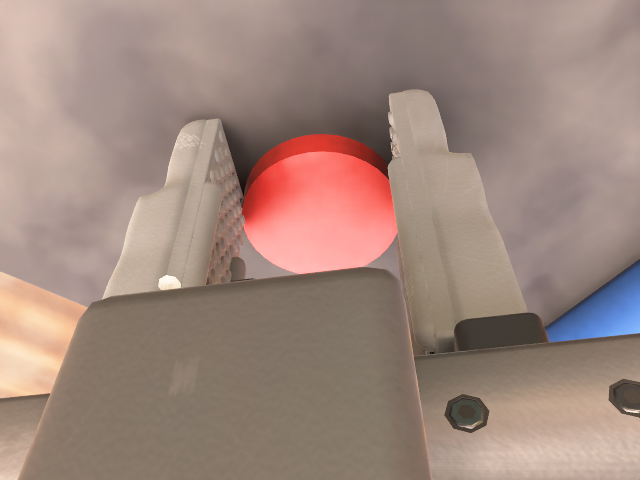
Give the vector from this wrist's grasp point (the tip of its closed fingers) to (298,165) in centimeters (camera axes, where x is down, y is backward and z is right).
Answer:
(0.4, 0.8, -0.3)

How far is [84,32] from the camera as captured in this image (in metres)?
0.135

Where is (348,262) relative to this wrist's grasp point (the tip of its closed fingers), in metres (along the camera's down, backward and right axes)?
(0.029, -0.012, 0.010)

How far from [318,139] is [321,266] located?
37 millimetres

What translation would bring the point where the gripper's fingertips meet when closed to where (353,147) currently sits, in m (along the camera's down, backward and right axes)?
(0.000, 0.005, 0.010)

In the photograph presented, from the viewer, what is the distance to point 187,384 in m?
0.049

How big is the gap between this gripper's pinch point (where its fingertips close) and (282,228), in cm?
2.1

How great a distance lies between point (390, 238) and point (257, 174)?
40mm

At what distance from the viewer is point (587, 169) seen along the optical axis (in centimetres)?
16.1

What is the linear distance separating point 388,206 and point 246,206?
3.7 cm

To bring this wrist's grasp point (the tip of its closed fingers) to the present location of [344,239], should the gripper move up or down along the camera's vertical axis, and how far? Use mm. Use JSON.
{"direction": "down", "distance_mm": 22}

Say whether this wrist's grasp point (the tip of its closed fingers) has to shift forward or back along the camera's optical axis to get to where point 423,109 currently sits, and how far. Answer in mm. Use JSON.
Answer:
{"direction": "back", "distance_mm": 21}

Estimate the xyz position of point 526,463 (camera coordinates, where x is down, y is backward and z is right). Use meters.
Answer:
(0.023, -0.063, 0.021)

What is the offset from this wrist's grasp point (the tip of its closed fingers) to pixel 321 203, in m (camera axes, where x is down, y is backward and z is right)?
(0.013, 0.002, 0.002)

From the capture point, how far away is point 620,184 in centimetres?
16.4

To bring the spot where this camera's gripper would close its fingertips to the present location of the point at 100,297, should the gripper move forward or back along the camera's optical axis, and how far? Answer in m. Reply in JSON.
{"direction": "forward", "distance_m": 0.035}

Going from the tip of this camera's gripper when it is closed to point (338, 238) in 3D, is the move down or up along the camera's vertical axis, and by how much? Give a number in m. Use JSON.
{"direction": "down", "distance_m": 0.022}

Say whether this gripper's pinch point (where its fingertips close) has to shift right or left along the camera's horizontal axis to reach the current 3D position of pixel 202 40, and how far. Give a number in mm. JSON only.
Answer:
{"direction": "left", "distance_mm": 24}

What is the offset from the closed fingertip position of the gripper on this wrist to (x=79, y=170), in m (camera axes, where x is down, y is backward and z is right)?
(0.004, -0.003, -0.061)

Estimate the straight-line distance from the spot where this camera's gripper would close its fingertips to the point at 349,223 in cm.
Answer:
2.1
